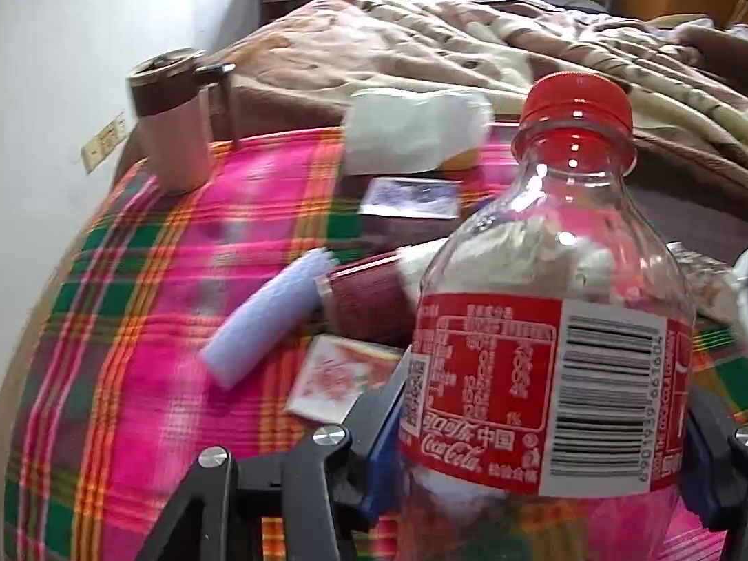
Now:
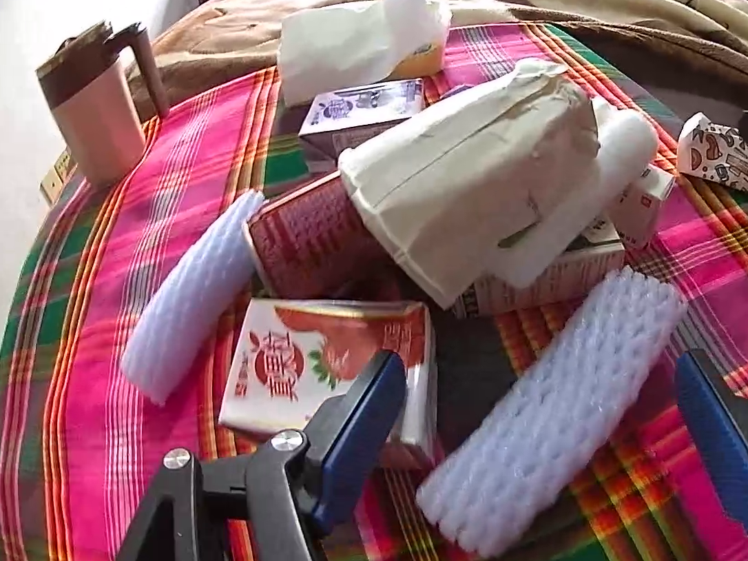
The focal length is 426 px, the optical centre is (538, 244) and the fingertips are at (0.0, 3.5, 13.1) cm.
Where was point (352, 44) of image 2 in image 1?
[408, 133]
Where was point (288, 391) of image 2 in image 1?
[340, 398]
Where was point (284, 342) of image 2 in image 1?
[342, 366]
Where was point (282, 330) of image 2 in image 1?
[341, 358]
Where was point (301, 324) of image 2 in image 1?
[356, 356]
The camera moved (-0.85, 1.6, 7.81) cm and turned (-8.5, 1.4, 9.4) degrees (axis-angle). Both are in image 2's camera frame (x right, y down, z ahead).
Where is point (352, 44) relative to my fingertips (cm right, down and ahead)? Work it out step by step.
Same point in image 1: (408, 133)
Lens distortion: too large to triangulate
Estimated depth ≈ 26.7 cm
Right of the camera ≈ -13.7 cm
Down from the camera ≈ -14.8 cm
Offset = (right, down, depth) - fingertips = (-13.7, -14.8, 26.7) - (0.0, 3.5, 13.1) = (-13.7, -18.3, 13.6) cm
Between the fingers? no
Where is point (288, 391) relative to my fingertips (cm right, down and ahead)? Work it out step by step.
Same point in image 1: (340, 398)
Lens distortion: too large to triangulate
Estimated depth ≈ 11.2 cm
Right of the camera ≈ -7.9 cm
Down from the camera ≈ 4.6 cm
Offset = (right, down, depth) - fingertips = (-7.9, 4.6, 11.2) - (0.0, 3.5, 13.1) = (-7.9, 1.1, -1.9) cm
Between the fingers? no
